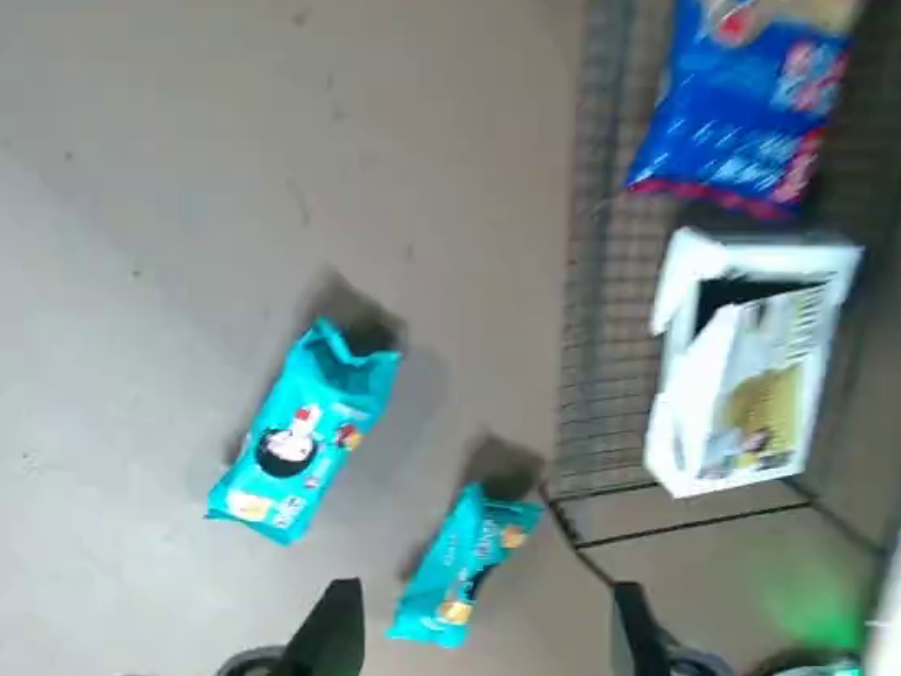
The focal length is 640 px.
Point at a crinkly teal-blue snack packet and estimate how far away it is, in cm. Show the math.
Location: (331, 393)
Edges: (254, 528), (353, 352)
Apparent size = sqrt((353 - 254)**2 + (528 - 352)**2) = 202 px
Actual size ~ 11.0 cm
Depth = focal length * actual size / apparent size = 640 * 11.0 / 202 = 34.9 cm
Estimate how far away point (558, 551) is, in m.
0.453
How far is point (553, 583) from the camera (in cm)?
46.4
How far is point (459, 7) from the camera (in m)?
0.298
